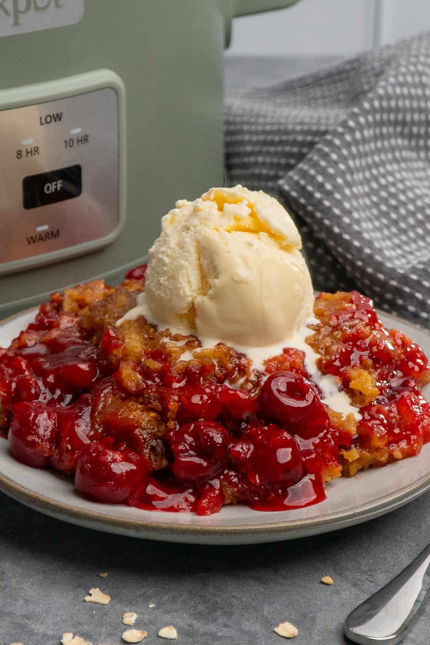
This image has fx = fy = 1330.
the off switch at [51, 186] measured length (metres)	0.023
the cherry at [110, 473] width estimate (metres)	0.021
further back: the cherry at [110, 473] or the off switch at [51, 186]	off switch
